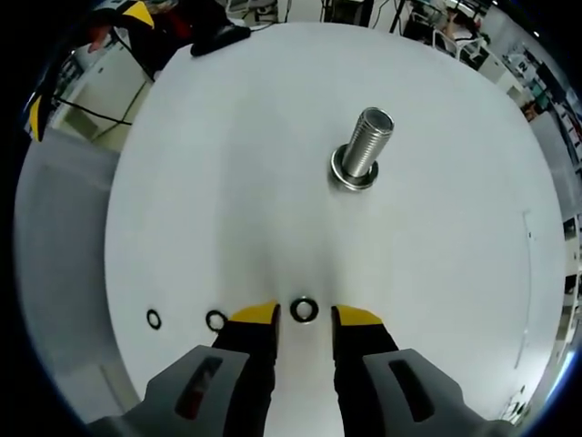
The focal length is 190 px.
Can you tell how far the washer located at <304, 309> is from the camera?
4.9 in
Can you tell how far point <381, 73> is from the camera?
7.2 in
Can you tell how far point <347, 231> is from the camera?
5.3 in
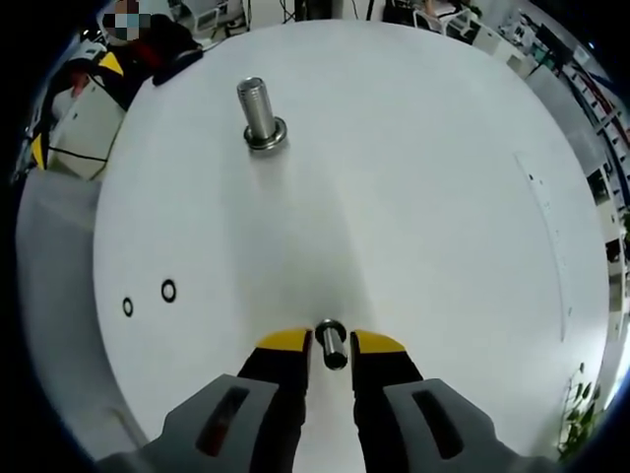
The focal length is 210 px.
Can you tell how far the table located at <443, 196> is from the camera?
6.1 in
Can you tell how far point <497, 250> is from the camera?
5.7 in
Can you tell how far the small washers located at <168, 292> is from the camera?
5.3 in
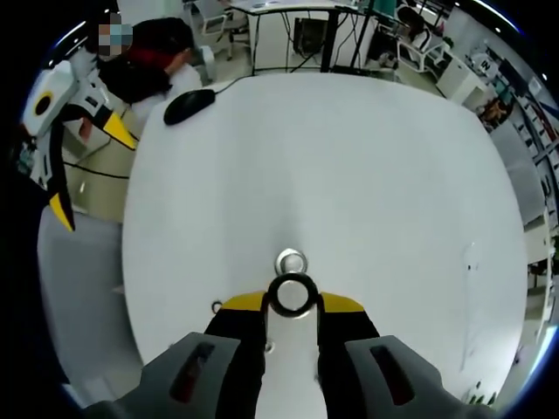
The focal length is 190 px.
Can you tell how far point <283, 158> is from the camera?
9.9 in
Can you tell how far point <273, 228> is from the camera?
8.7 in
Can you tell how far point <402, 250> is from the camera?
8.5 in
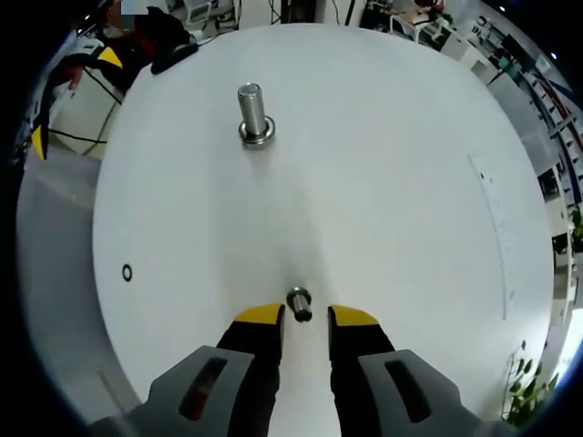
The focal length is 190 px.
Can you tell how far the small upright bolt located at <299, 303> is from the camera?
5.3 in
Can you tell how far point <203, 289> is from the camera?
5.9 in
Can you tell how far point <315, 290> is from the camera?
6.1 in
